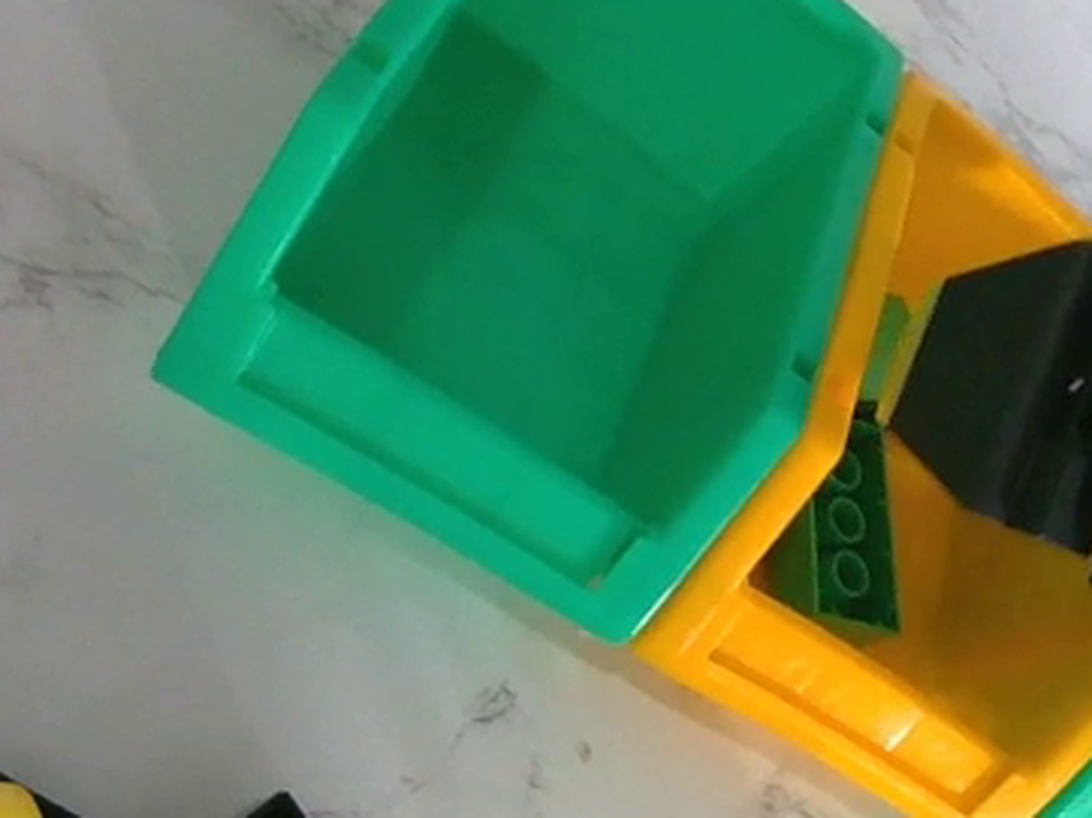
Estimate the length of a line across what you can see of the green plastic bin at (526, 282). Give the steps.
Physical span ≈ 11.9 cm
Edge pixels: (342, 59), (823, 348)
Apparent span = √((823 - 342)² + (348 - 59)²) = 561 px
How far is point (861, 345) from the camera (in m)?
0.278
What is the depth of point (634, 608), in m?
0.269
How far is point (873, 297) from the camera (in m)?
0.286
